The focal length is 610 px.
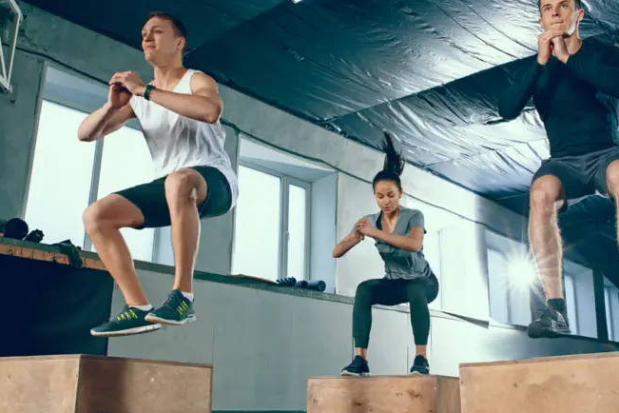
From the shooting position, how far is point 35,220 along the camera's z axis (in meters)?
4.50

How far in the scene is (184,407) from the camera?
217 cm

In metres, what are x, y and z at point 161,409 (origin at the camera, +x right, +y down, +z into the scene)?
(-0.50, 0.69, 2.08)

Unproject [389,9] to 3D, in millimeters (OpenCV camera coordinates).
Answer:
(606, -1479, 4569)

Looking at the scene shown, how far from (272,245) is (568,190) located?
4.27m

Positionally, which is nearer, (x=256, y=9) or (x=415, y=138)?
(x=256, y=9)

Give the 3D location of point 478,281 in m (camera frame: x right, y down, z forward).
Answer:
(2.32, 1.02, 8.14)

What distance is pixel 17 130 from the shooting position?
434cm

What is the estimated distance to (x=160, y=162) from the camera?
213 cm

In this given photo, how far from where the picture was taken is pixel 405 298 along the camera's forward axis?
3.48 metres

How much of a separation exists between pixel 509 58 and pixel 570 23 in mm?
3087

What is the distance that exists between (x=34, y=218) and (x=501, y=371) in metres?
3.69

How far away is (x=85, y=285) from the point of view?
421 centimetres

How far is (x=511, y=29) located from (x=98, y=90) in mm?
3303

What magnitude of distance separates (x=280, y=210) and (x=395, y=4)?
8.56 ft

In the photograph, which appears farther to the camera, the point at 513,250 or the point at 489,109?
the point at 513,250

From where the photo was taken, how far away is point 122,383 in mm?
1969

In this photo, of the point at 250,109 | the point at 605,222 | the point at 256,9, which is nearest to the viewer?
the point at 256,9

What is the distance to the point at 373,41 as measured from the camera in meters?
4.96

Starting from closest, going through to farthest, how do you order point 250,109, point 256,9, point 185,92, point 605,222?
point 185,92, point 256,9, point 250,109, point 605,222

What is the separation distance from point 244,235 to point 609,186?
426 cm

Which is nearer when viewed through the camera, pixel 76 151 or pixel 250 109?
pixel 76 151

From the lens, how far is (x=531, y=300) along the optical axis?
918 centimetres
